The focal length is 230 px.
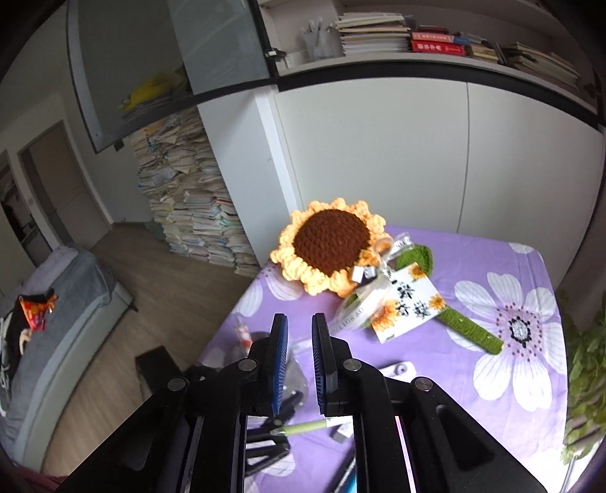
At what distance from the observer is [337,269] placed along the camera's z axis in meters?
0.36

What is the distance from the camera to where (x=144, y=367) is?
0.436 ft

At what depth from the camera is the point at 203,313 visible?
110.7 centimetres

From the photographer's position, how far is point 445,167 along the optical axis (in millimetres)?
498

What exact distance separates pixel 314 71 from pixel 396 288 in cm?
58.0

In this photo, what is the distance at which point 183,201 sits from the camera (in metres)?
1.16

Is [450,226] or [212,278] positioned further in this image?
[212,278]

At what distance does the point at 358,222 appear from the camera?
1.270ft

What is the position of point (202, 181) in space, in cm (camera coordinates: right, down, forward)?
(-42.2, -33.4, 90.3)

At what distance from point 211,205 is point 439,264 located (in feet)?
3.29

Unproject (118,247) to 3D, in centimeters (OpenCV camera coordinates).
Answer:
(-205.6, -13.0, 204.5)

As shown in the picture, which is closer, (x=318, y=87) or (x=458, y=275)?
(x=458, y=275)

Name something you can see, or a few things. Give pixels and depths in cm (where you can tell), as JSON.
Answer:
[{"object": "green pen", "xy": [307, 427]}, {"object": "crochet sunflower", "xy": [330, 247], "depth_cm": 36.3}, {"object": "holder", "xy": [255, 334]}, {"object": "card", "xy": [409, 303], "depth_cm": 29.7}]

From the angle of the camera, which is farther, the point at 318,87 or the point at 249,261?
the point at 249,261

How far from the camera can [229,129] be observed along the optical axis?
2.019ft

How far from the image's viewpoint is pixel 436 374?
0.24 m

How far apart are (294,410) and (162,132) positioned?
120.4 cm

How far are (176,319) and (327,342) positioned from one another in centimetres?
125.9
